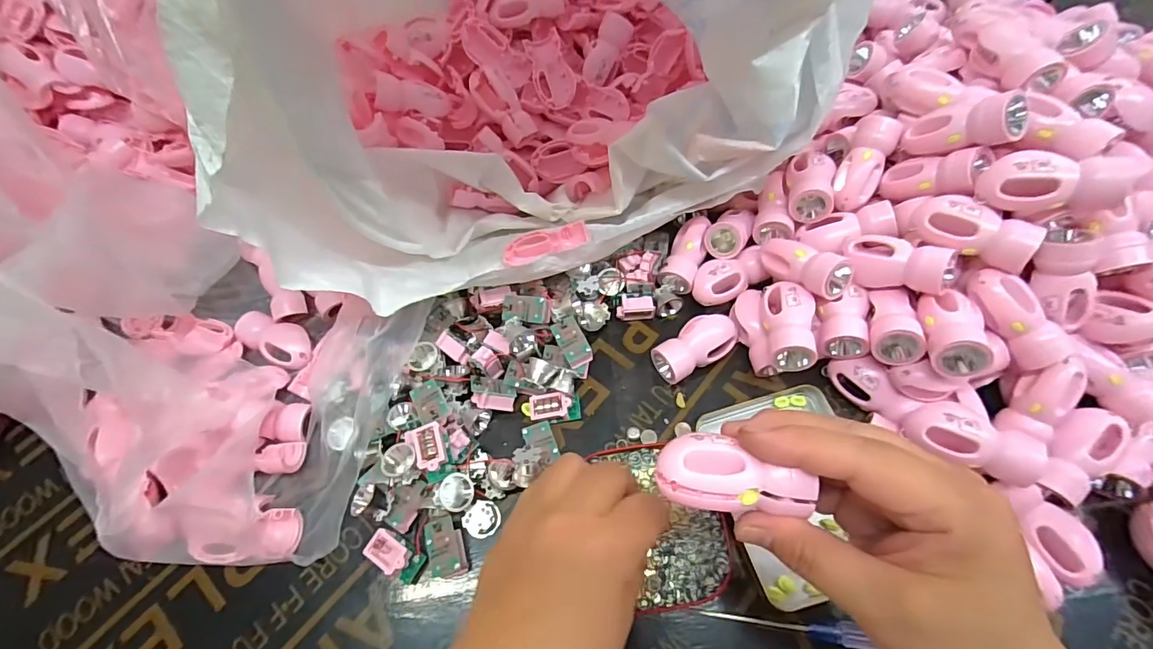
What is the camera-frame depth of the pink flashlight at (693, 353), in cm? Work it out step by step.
Edge pixels: (655, 367), (734, 323)
Physical size across the line of sight ≈ 6.9 cm
Size in pixels = sqrt((734 - 655)^2 + (367 - 323)^2) = 90 px
Focal length ≈ 490 px
Depth = focal length * physical size / size in pixels = 490 * 6.9 / 90 = 37.6 cm
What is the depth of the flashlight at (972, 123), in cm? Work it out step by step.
Edge pixels: (902, 135), (1028, 114)
Physical size across the line of sight ≈ 8.5 cm
Size in pixels = sqrt((1028 - 902)^2 + (135 - 114)^2) = 128 px
Depth = focal length * physical size / size in pixels = 490 * 8.5 / 128 = 32.5 cm
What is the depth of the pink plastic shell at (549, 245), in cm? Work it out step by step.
Edge pixels: (503, 257), (586, 229)
Physical size across the line of sight ≈ 6.9 cm
Size in pixels = sqrt((586 - 503)^2 + (257 - 229)^2) = 88 px
Depth = focal length * physical size / size in pixels = 490 * 6.9 / 88 = 38.4 cm
